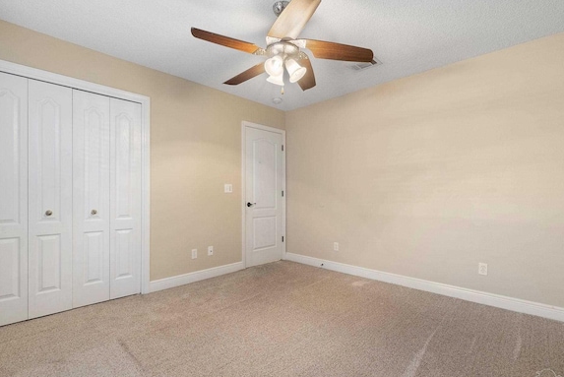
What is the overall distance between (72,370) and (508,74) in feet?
14.0

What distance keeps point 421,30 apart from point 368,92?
1.27 metres

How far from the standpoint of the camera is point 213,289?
3052 mm

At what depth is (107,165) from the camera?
8.90 ft

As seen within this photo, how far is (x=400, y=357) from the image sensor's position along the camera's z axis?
182 cm

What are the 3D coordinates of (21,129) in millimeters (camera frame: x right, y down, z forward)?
(-2239, -506, 2232)

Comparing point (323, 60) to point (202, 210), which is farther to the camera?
point (202, 210)

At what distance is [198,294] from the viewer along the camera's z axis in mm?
2903

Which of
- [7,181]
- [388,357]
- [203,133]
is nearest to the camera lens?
[388,357]

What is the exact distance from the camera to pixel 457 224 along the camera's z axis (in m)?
2.91

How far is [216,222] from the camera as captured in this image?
3.62 meters

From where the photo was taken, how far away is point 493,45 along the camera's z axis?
103 inches

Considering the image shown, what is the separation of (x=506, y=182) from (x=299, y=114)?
112 inches

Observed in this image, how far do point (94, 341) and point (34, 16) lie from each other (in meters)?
2.61

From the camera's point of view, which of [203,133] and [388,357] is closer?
[388,357]

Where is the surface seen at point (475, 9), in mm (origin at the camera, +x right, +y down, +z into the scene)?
(1463, -1355, 2100)

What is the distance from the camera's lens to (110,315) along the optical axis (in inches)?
93.5

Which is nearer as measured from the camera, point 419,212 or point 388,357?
point 388,357

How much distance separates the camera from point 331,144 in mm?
4025

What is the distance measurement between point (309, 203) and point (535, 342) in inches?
111

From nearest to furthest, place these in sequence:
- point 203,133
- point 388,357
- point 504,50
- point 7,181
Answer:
point 388,357 < point 7,181 < point 504,50 < point 203,133

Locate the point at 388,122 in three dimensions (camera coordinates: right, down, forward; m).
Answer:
(1.33, -0.83, 3.44)

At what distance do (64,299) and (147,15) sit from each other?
2.63 meters
